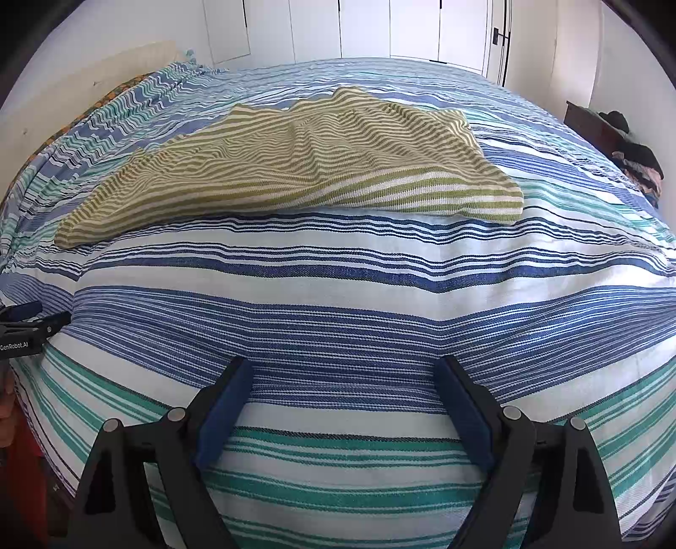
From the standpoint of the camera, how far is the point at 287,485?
7.1cm

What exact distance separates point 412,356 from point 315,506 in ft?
0.229

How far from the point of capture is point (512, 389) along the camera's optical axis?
0.087 m

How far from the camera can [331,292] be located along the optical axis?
0.119 meters

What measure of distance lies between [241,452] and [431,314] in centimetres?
9.8

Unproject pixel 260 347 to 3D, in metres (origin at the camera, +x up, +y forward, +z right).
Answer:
(-0.025, 0.106, -0.034)

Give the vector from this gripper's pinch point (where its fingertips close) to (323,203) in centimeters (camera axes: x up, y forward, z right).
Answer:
(8.4, 1.0, -1.1)

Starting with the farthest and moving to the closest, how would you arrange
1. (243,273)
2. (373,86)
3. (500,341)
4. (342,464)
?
(373,86) → (243,273) → (500,341) → (342,464)

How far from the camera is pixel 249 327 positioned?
111mm

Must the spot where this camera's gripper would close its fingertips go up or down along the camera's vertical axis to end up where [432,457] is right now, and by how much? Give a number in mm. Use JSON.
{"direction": "down", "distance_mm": 24}

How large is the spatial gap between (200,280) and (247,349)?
5.1 cm

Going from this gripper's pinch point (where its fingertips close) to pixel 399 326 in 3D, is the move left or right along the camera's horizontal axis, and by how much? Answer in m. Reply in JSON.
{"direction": "right", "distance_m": 0.024}

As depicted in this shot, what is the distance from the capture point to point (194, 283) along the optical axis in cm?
12.4

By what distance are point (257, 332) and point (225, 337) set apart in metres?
0.016

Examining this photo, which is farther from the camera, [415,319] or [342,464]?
[415,319]

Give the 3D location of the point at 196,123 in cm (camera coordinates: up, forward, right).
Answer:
(32.7, 37.4, -28.5)

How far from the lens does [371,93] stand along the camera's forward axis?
334 mm

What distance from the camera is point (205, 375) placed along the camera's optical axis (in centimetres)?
9.8

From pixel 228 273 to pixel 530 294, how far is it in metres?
0.158

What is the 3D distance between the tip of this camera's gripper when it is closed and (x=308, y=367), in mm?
33

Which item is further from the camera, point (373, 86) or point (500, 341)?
point (373, 86)

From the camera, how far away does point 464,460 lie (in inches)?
2.89

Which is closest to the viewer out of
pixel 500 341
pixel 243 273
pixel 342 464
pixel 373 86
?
pixel 342 464

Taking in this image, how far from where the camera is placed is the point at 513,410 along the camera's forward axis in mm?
65

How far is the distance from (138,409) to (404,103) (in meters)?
0.432

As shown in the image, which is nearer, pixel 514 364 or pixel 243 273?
pixel 514 364

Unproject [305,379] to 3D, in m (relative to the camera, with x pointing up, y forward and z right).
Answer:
(-0.035, 0.097, -0.014)
